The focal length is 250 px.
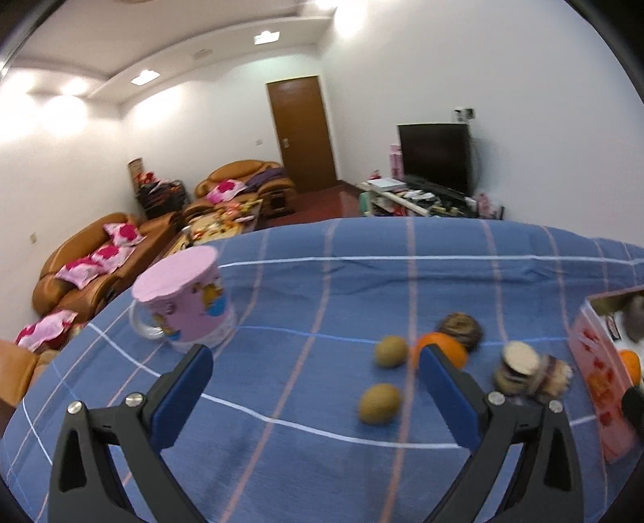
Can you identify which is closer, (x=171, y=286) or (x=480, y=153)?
(x=171, y=286)

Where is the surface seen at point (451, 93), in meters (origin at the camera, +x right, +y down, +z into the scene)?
(0.871, -1.133, 1.212)

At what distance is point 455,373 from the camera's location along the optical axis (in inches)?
3.10

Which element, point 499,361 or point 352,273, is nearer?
point 499,361

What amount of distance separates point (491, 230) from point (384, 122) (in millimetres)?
2499

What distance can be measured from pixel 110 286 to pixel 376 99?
3.074 metres

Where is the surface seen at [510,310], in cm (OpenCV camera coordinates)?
(18.3, 4.4, 18.6)

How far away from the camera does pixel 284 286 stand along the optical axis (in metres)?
0.279

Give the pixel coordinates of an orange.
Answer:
(445, 347)

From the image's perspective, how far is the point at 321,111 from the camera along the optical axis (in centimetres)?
370.8

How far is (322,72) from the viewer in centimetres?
340.2

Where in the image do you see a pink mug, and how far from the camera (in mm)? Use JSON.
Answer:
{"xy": [182, 307], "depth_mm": 195}

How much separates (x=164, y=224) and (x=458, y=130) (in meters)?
3.211

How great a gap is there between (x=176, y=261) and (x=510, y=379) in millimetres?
318

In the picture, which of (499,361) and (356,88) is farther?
(356,88)

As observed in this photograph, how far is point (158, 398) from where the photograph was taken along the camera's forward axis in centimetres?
5.9

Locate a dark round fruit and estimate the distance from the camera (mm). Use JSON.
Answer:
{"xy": [460, 329], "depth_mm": 171}

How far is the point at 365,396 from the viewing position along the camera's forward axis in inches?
5.48

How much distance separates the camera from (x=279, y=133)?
371.0 centimetres

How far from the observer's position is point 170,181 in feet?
11.433
